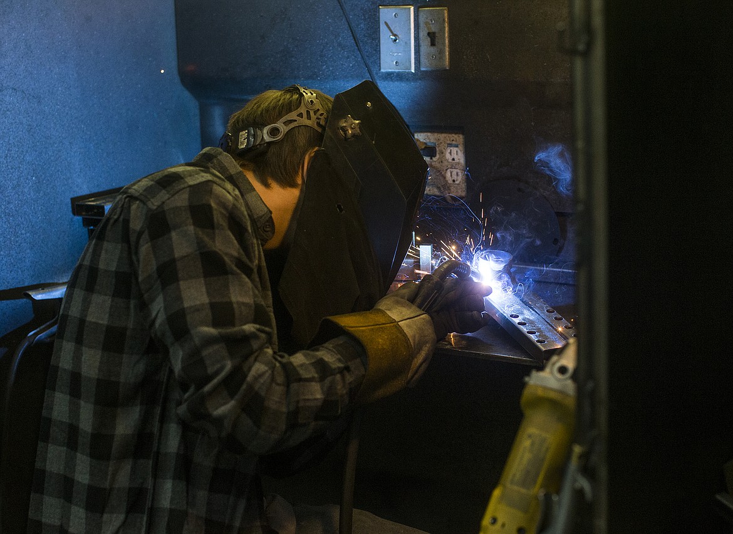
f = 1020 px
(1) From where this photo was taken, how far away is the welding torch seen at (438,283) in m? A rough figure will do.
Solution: 1.4 metres
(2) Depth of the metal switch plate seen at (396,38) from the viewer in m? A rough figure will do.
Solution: 1.8 metres
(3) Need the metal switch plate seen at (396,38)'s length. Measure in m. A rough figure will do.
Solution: 0.1 metres
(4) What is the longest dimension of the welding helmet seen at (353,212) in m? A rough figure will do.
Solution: 0.3 metres
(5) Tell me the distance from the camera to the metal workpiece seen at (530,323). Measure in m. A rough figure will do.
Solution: 1.5 metres
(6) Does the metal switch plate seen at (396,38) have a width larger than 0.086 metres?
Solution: no
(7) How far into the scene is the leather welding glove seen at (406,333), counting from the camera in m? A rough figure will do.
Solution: 1.3 metres
